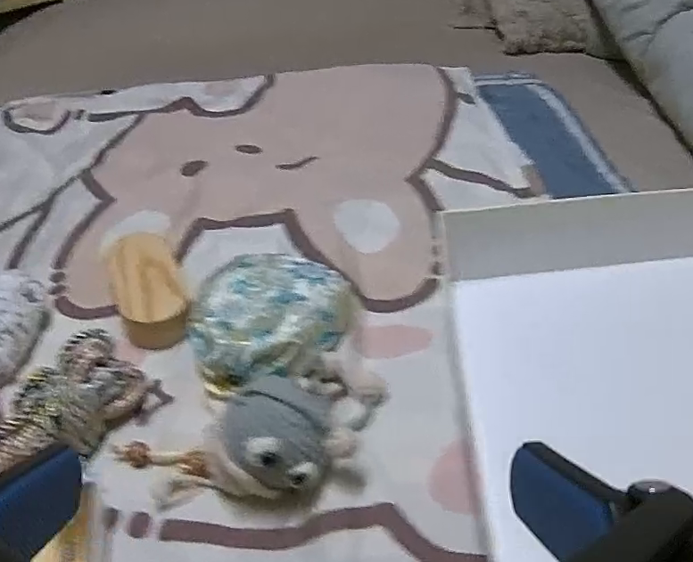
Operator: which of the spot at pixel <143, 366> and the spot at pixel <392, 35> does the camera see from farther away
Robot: the spot at pixel <392, 35>
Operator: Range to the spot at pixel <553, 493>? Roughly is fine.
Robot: approximately 109 millimeters
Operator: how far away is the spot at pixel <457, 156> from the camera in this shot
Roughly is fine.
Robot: approximately 502 millimeters
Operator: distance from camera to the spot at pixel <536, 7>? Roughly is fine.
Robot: approximately 738 millimeters
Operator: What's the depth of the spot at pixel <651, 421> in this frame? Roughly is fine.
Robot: approximately 298 millimeters
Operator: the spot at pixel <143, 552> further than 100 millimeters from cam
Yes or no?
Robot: yes
